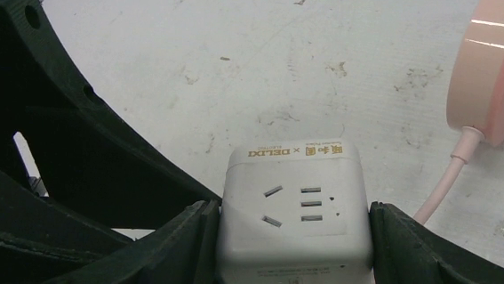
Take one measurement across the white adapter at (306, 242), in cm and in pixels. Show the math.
Real size ≈ 5.3 cm
Endpoints: (217, 247), (371, 239)
Size in the image = √((371 - 217)² + (247 - 239)²) = 154 px
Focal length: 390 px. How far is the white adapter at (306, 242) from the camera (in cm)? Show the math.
Distance from the camera = focal length · real size / size in the image = 390 · 5.3 / 154 = 13.4 cm
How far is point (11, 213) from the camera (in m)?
0.101
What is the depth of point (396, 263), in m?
0.109
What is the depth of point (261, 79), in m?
0.358
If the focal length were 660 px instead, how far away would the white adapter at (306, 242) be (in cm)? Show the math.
Distance from the camera = focal length · real size / size in the image = 660 · 5.3 / 154 = 22.7 cm
